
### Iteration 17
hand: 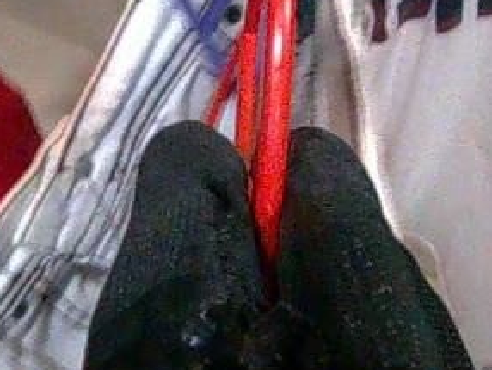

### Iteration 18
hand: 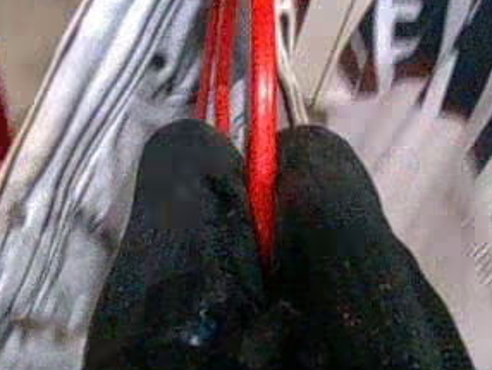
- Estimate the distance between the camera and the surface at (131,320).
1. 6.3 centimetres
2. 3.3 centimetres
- 1.
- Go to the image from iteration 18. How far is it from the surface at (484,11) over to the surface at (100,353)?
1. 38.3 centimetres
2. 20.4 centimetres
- 1.
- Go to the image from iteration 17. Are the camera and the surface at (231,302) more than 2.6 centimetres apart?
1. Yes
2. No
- 1.
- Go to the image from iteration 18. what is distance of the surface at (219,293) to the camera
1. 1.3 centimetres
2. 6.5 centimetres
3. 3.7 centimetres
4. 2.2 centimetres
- 2.
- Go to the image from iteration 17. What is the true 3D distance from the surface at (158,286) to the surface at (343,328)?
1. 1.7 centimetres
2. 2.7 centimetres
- 1.
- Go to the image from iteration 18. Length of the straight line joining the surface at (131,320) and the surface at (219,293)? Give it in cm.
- 0.8 centimetres
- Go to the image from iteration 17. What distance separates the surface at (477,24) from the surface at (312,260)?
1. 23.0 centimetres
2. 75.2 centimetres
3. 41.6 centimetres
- 3.
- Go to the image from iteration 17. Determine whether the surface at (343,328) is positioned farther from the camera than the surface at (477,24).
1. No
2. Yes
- 1.
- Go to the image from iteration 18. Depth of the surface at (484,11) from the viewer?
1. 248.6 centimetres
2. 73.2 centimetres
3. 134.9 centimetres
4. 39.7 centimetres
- 4.
